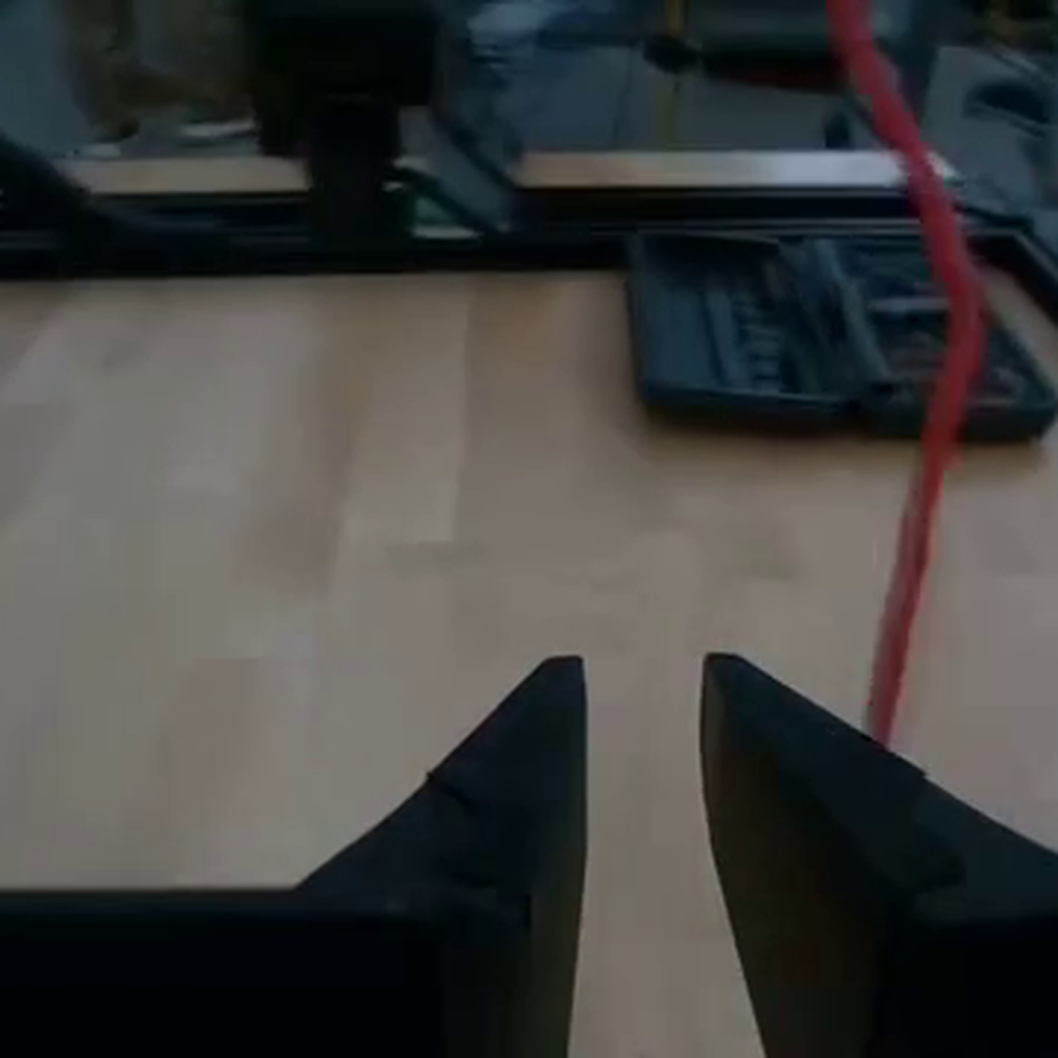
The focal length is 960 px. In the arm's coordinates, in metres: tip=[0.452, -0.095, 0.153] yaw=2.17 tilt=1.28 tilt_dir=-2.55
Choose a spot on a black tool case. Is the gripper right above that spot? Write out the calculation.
Black tool case: at (824, 339)
Where the gripper would land: below the image
Gap right in the image ≈ 0.118 m
Gap up in the image ≈ 0.327 m
Image right, in the arm's axes = (cos(yaw), sin(yaw)) = (cos(2.17), sin(2.17)) = (-0.564, 0.826)
Image up, in the arm's axes = (-sin(yaw), cos(yaw)) = (-0.826, -0.564)
Move = gap right × image right + gap up × image up = 0.118 × (-0.564, 0.826) + 0.327 × (-0.826, -0.564) = (-0.337, -0.087) m
Target = tip + move = (0.452, -0.095) + (-0.337, -0.087) = (0.115, -0.182) m
Distance to move = √((-0.337)² + (-0.087)²) = 0.348 m
Lined up (within 0.02 m)? 0.348 ≥ 0.02, so no
